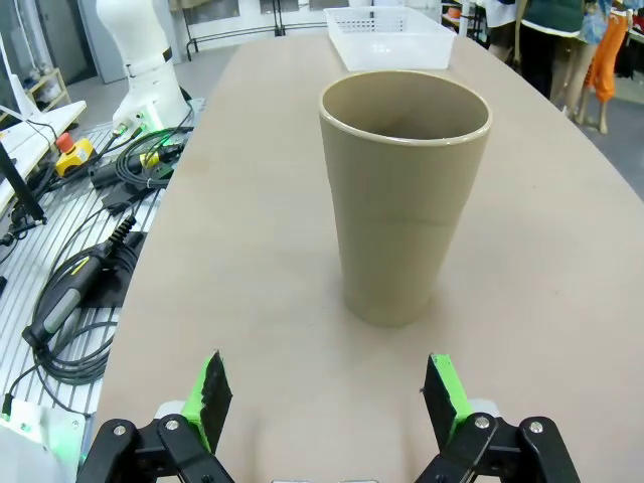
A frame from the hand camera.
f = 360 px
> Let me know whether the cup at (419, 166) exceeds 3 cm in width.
yes
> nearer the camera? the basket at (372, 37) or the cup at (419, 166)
the cup
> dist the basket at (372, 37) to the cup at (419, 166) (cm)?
~51.9 cm
